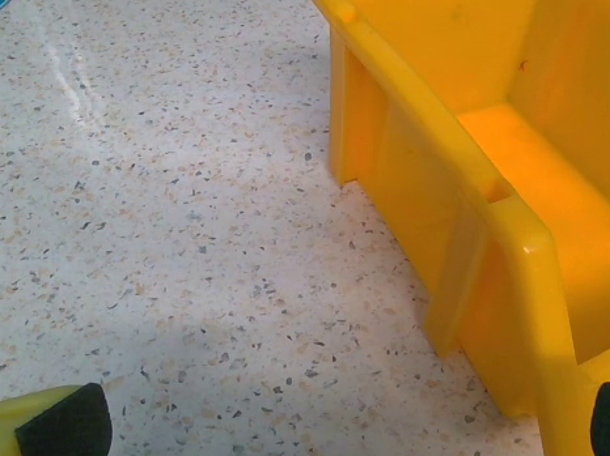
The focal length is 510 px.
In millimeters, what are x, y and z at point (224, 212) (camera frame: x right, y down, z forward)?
(-34, -7, 223)

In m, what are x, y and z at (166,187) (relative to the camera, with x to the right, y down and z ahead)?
(-0.061, -0.018, 0.234)

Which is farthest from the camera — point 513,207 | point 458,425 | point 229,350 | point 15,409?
point 229,350

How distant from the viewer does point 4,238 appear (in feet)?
0.711

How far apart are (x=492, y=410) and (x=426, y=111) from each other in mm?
98

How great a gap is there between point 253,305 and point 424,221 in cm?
7.0

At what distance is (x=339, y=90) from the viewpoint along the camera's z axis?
19.5 centimetres

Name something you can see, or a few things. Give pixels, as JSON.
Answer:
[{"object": "yellow-orange bin", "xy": [449, 217]}]

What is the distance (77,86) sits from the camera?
0.290m

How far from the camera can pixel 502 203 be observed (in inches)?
4.50

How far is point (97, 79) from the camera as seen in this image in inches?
11.58

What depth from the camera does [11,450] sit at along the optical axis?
0.233ft

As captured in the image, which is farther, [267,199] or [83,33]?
[83,33]

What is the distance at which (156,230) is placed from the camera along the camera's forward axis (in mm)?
217

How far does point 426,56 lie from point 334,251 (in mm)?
97

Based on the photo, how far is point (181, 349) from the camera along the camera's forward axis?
0.590 feet

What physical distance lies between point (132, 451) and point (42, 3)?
12.72 inches

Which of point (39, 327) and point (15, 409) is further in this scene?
point (39, 327)
